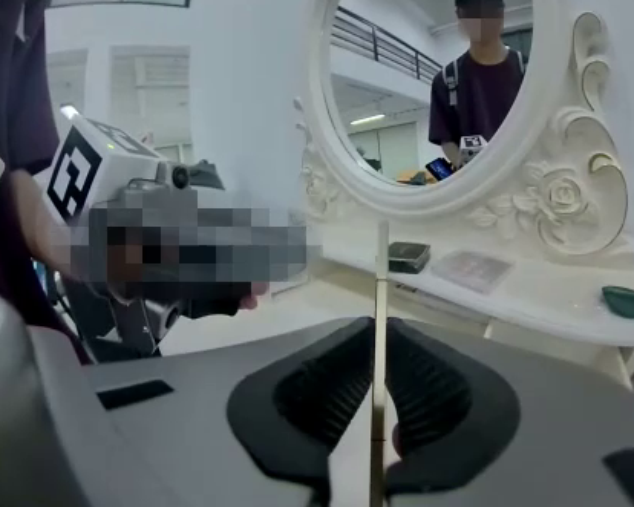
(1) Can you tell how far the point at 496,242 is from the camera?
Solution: 27.1 cm.
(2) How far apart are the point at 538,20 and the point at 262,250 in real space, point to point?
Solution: 40.0 cm.
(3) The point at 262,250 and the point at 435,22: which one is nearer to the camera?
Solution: The point at 262,250.
